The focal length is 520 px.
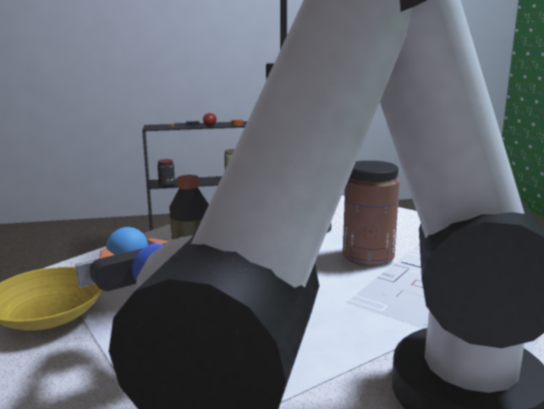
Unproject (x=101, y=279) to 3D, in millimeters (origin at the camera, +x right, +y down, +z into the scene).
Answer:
(-147, 65, 444)

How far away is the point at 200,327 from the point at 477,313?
0.786 feet

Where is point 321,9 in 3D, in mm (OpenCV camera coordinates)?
(34, -133, 350)

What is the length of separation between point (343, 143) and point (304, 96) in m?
0.039

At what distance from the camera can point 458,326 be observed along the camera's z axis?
0.418m

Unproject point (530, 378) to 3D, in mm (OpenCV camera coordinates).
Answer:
(228, 153, 467)

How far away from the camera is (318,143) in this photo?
0.327 m

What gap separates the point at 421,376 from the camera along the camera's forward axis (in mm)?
469

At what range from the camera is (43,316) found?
623 millimetres

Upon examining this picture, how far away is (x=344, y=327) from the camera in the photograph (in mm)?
608

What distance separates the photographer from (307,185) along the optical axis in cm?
32.3

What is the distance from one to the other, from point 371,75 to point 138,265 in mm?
247

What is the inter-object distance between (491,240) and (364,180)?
344 mm

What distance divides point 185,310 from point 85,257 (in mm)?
577

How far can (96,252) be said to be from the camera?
2.692 feet

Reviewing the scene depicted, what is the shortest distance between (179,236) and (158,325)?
0.438m

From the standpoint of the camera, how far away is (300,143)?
324 mm

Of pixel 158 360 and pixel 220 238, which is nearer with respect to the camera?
pixel 158 360

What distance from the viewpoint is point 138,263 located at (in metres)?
0.442
